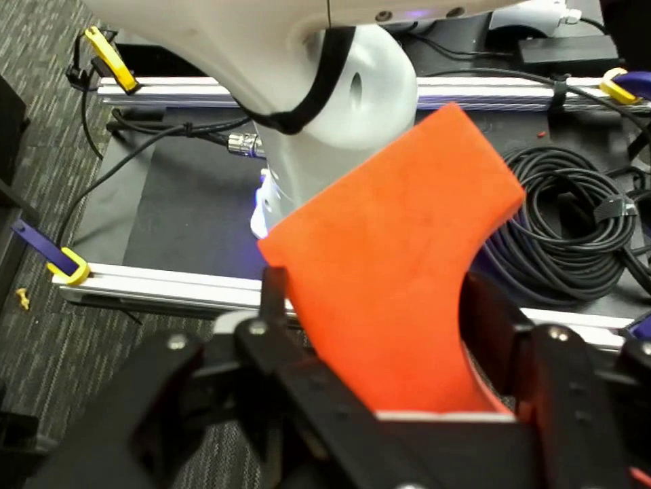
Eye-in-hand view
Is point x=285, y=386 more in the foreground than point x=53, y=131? yep
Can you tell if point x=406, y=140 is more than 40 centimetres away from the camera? nope
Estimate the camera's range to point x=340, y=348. 15.3 centimetres
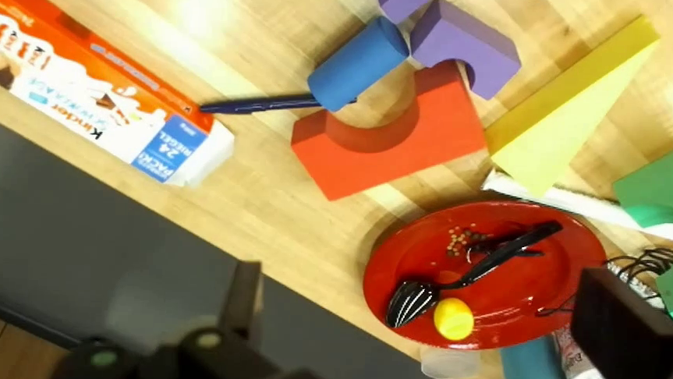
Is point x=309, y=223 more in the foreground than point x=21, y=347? yep
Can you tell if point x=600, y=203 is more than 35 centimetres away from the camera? yep
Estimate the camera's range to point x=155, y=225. 193.4 centimetres
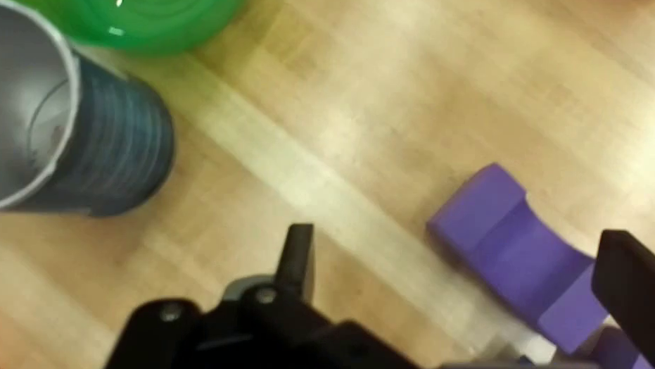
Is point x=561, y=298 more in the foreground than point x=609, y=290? nope
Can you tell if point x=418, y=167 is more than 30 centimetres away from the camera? nope
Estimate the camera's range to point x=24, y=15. 18.3 centimetres
